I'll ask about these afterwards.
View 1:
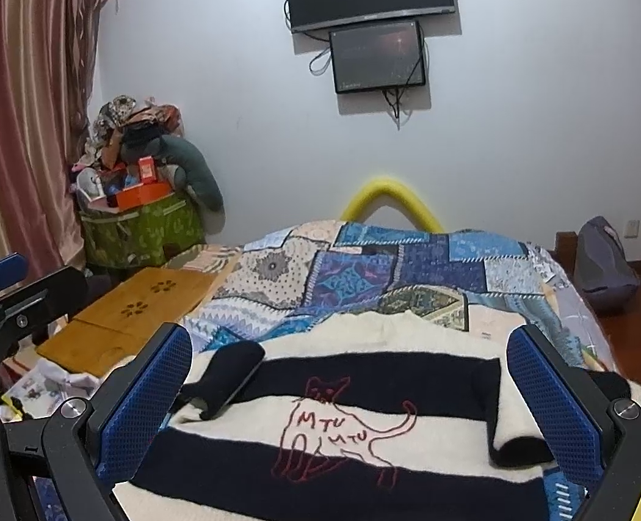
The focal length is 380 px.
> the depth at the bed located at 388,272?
about 2.9 feet
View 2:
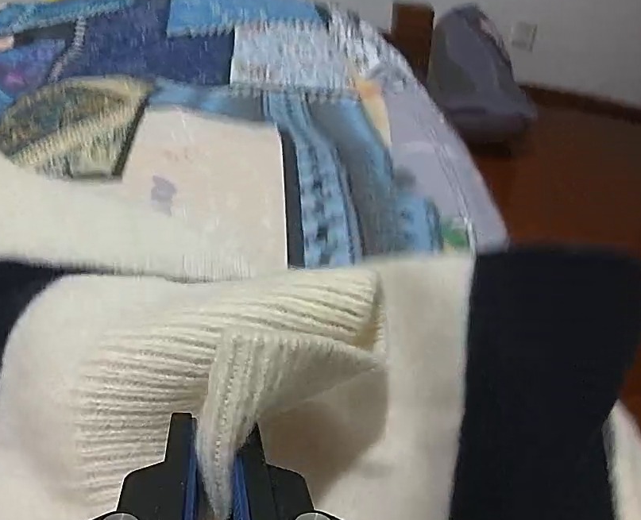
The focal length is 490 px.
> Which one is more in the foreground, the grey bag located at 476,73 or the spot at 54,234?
the spot at 54,234
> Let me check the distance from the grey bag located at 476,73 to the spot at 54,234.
about 4.1 feet
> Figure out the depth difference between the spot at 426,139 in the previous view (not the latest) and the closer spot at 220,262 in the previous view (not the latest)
about 1.1 feet
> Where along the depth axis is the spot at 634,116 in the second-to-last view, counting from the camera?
about 3.9 feet
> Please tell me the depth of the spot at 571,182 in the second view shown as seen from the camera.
about 4.3 feet
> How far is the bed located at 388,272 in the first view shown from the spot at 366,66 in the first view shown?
about 3.3 feet
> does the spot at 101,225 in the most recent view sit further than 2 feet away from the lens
no
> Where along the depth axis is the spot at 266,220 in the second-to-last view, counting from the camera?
about 6.4 feet
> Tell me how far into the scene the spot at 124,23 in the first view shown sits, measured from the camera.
about 5.7 feet
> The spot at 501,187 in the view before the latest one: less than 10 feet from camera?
yes
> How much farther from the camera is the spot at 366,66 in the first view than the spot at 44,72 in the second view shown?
3.1 feet
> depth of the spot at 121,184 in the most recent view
about 0.8 feet
